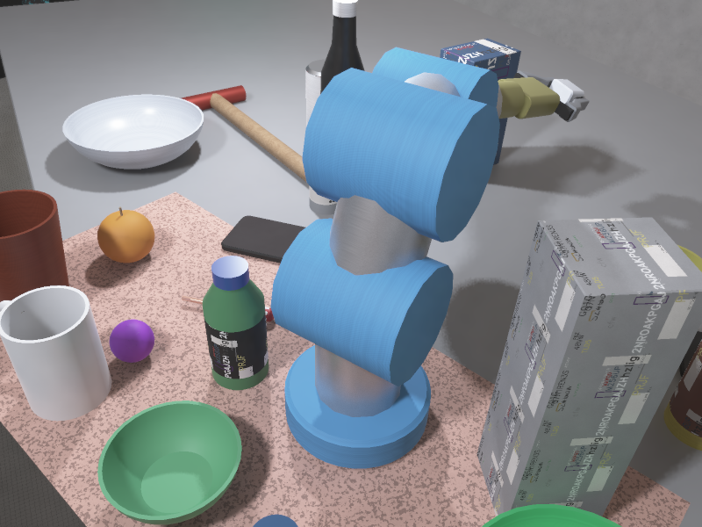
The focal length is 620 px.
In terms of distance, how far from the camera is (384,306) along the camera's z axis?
408 mm

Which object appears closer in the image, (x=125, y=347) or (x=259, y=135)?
(x=125, y=347)

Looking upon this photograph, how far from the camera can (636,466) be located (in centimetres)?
50.6

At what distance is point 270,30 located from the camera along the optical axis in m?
1.404

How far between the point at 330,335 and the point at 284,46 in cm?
102.9

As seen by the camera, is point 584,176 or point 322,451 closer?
point 322,451

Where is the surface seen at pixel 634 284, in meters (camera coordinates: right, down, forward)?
(0.149, 0.011, 0.323)

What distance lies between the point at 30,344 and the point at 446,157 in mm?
341

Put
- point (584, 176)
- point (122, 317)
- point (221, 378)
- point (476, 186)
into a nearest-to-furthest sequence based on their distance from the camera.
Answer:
point (476, 186) → point (221, 378) → point (122, 317) → point (584, 176)

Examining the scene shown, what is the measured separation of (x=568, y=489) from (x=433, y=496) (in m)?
0.104

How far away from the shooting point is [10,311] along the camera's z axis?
1.646ft

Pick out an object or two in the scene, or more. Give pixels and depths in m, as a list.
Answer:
- bottle (235,326): 0.509 m
- mug (59,361): 0.485 m
- ball (132,341): 0.554 m
- charger (566,90): 0.763 m

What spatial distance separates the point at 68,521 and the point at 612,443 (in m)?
1.328

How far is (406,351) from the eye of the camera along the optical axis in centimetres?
43.2

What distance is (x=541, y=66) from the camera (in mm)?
1276

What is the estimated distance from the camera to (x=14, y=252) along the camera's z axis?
547 mm

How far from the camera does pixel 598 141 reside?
99.7 centimetres

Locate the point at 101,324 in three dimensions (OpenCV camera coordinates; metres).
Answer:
(-0.251, 0.061, 0.617)
